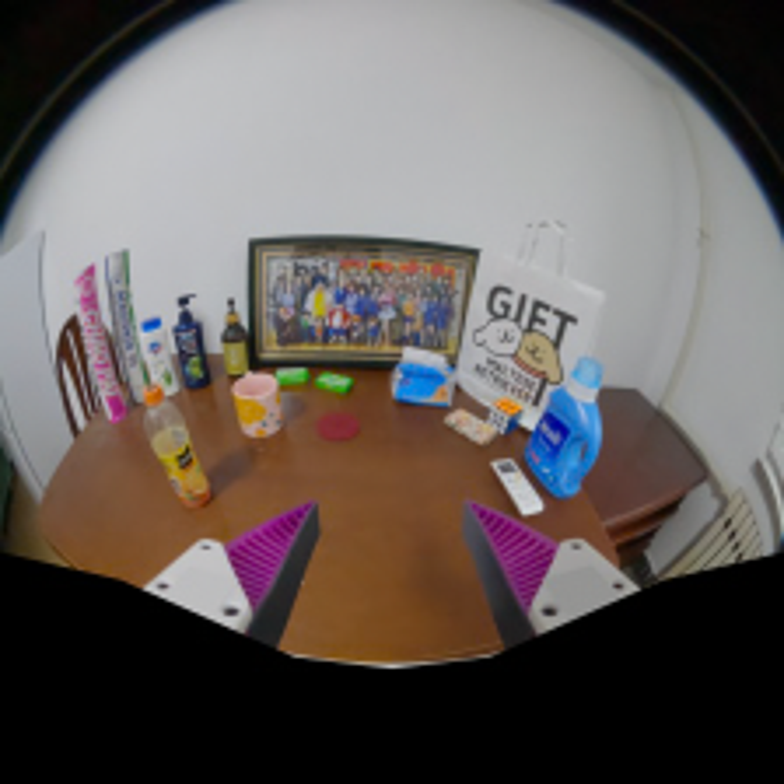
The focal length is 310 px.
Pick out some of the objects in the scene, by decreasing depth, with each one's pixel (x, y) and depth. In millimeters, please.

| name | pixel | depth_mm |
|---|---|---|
| framed group photo | [337, 302] | 773 |
| green small box | [288, 376] | 736 |
| green small box | [334, 383] | 726 |
| blue tissue pack | [414, 383] | 712 |
| green glass bottle | [236, 341] | 685 |
| red round coaster | [334, 428] | 613 |
| white gift bag | [526, 327] | 605 |
| dark blue pump bottle | [187, 334] | 598 |
| pink mug | [257, 397] | 518 |
| white remote control | [523, 495] | 473 |
| blue detergent bottle | [561, 449] | 470 |
| orange soda bottle | [166, 428] | 316 |

